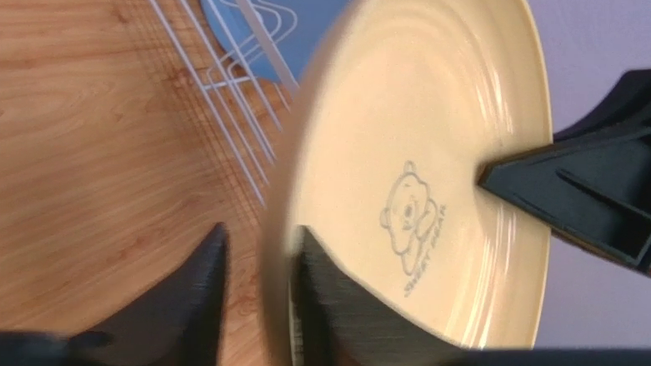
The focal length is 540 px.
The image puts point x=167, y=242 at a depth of 385 millimetres.
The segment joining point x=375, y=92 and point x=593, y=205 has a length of 142 millimetres.
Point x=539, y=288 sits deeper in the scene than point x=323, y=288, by 181 millimetres.
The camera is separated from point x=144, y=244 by 368 millimetres.
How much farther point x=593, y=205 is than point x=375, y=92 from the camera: 81 millimetres.
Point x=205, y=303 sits 100 millimetres from the camera.
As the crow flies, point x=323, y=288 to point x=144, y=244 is 297 millimetres.
